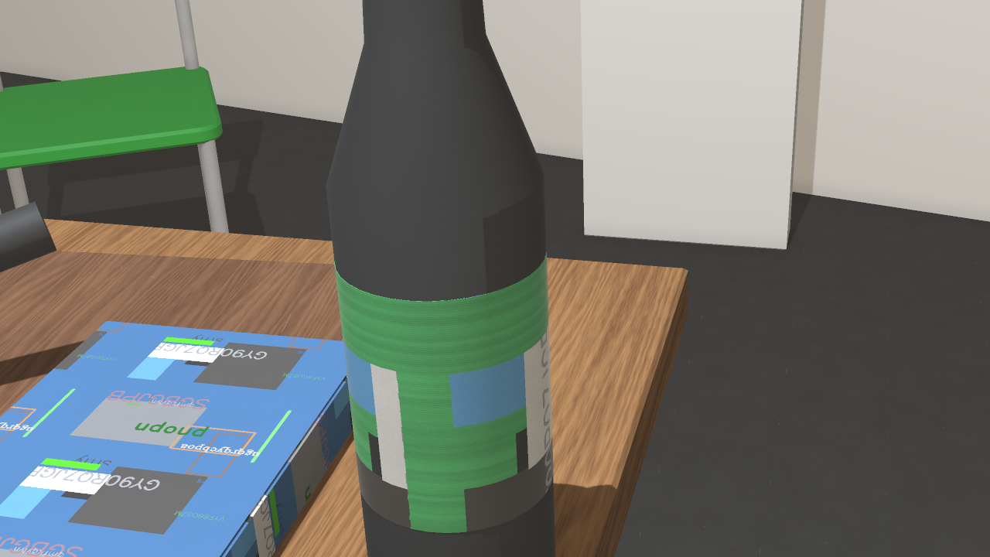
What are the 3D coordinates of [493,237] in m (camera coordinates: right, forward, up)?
(-0.001, 0.326, 0.011)

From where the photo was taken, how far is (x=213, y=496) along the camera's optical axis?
0.41 metres

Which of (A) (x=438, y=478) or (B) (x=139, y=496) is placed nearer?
(A) (x=438, y=478)

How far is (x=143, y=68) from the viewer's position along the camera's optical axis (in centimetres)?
393.9

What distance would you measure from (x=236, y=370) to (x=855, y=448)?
1.71m

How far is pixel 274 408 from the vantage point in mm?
460

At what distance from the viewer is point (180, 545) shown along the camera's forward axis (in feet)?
1.28

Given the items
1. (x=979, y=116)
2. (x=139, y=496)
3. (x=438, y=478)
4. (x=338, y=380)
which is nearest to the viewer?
(x=438, y=478)

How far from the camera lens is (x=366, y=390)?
0.35 meters

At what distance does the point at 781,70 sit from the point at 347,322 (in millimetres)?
2329

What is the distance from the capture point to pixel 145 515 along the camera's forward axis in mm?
404

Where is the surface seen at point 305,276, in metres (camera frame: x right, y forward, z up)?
(-0.092, 0.614, 0.001)

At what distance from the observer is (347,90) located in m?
3.57

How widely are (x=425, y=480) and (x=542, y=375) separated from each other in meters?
0.04

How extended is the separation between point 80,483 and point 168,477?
2.9 cm

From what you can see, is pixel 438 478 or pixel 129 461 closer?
pixel 438 478

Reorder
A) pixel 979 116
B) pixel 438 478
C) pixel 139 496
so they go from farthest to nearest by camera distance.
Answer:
pixel 979 116
pixel 139 496
pixel 438 478

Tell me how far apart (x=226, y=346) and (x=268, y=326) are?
64mm

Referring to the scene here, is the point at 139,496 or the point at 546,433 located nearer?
the point at 546,433

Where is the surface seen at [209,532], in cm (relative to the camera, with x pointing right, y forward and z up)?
(-9.0, 39.5, -8.0)

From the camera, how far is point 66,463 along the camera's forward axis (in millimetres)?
434

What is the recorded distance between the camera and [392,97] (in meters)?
0.32

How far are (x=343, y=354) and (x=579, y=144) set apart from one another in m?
2.80
